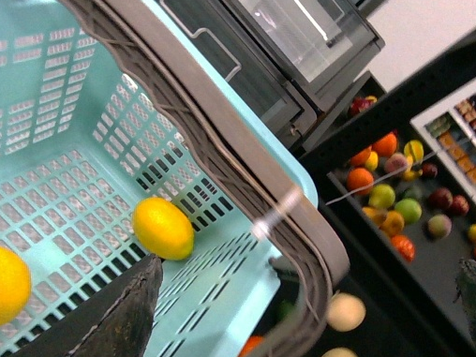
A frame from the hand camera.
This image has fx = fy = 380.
**Question:** How far should the end effector advance along its axis to be level with the basket @ column 61, row 121 (meters)? Tell me briefly.
**Answer:** About 0.315 m.

**Question:** left or right to line up w/ the lemon @ column 163, row 228? Tell me briefly.
**Answer:** left

**Question:** Looking down the gripper's axis, how far ahead of the tips is the lemon @ column 163, row 228 (meters)? Tell me briefly.
**Answer:** 0.259 m.

**Question:** Where is the basket @ column 61, row 121 left-right relative to the gripper fingers, and how far (meters)? Reply in plain English.
**Answer:** Roughly 0.245 m to the left for the basket @ column 61, row 121.

